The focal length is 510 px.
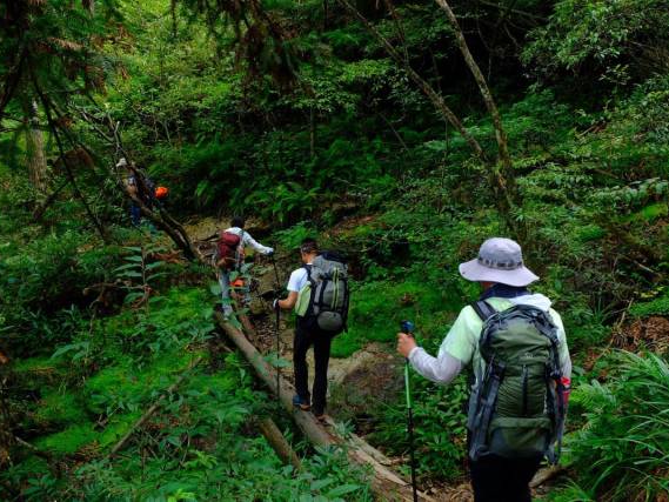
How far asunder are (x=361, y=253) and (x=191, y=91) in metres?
7.11

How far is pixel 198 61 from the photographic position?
14.8 m

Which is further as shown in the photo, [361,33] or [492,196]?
[361,33]

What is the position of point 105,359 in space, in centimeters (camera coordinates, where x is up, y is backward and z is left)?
(-166, -782, 351)

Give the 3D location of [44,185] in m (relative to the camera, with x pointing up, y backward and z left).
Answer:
(1.63, -12.65, 7.20)

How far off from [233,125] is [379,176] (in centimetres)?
652

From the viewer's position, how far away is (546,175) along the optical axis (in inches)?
267

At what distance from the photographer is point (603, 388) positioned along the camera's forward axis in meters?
4.48

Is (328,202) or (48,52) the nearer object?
(48,52)

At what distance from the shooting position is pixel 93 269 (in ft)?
31.1

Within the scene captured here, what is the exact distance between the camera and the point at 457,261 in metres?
7.97

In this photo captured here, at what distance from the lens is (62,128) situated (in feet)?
16.1

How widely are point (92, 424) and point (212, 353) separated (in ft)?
5.80

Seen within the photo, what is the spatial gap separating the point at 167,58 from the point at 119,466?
12.6m

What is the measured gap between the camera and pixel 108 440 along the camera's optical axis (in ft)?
20.9

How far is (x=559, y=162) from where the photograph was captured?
8327 millimetres

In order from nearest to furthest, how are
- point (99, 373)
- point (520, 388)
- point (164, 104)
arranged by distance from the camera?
point (520, 388) → point (99, 373) → point (164, 104)

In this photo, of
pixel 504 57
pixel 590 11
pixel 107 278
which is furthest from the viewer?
pixel 504 57

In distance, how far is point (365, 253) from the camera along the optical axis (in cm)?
1033

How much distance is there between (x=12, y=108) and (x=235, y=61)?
231 cm

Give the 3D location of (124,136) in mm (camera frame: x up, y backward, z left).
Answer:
(3412, -15288, 6297)

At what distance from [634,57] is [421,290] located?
4.75 metres
